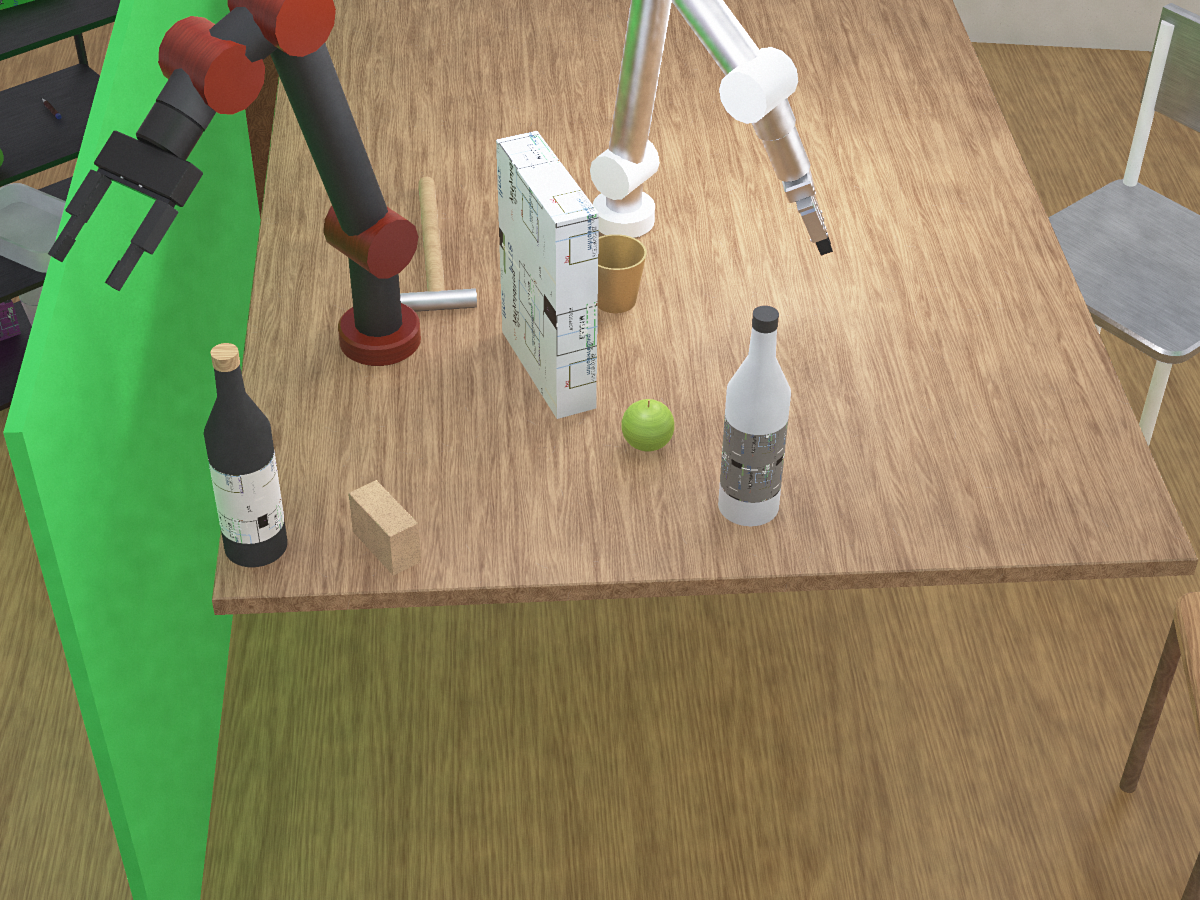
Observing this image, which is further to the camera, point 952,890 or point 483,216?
point 952,890

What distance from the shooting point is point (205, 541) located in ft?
10.169

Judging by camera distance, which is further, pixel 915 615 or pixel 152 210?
pixel 915 615

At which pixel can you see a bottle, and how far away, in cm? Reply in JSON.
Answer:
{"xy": [755, 429], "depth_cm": 212.6}

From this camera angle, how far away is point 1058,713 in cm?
322.7

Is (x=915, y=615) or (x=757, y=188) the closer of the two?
(x=757, y=188)

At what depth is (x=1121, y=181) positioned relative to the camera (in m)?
3.676

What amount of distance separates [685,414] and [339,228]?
1.683 ft

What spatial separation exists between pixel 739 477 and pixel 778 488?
6.0 cm

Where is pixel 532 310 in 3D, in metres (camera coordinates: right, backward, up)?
(-0.088, -2.352, 0.181)

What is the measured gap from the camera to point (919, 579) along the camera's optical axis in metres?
2.189

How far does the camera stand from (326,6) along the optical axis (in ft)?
6.784

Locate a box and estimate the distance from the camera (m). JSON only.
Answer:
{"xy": [548, 272], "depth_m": 2.246}

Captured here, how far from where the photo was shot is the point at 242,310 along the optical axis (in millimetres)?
3662

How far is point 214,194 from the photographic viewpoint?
3344 millimetres

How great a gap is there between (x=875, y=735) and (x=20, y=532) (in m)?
1.693

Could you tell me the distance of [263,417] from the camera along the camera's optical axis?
6.784ft

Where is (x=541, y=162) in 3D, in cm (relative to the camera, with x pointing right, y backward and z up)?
(-7.3, -226.7, 36.0)

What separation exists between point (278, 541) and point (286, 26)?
0.602 meters
